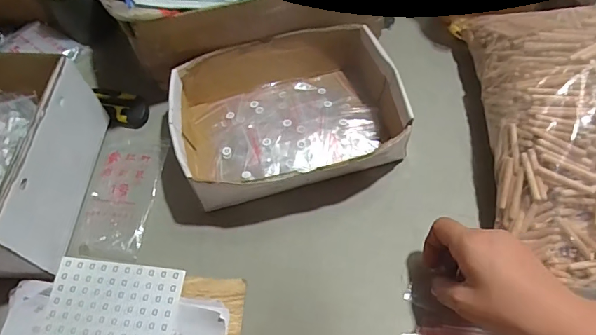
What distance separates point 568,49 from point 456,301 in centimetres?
29.1

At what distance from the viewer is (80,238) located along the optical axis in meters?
0.457

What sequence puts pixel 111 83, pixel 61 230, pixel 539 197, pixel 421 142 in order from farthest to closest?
pixel 111 83
pixel 421 142
pixel 61 230
pixel 539 197

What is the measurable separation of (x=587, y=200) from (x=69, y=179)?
19.89 inches

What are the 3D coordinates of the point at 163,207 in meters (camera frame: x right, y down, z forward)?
(-0.146, 0.043, 0.473)

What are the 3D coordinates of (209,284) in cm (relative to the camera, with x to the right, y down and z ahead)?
(-8.6, 11.4, 42.2)

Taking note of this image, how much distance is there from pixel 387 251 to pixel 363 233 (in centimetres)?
3.0

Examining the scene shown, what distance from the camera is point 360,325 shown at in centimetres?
41.1

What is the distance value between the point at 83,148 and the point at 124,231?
0.105m

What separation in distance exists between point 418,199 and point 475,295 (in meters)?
0.149

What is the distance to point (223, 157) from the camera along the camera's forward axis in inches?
19.53

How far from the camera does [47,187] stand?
0.413 metres

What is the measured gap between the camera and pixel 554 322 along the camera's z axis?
11.45 inches

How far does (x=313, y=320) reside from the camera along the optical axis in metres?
0.412

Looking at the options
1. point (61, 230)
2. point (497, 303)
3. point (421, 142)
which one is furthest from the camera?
point (421, 142)

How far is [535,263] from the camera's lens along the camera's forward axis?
12.85 inches

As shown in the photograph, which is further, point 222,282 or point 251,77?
point 251,77

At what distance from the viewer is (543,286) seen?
1.008 ft

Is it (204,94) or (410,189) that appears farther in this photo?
(204,94)

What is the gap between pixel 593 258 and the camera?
0.387 meters

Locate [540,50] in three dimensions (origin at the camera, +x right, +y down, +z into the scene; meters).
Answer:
(0.254, -0.122, 0.453)

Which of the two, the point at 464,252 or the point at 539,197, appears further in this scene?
the point at 539,197

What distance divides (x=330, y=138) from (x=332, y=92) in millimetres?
78
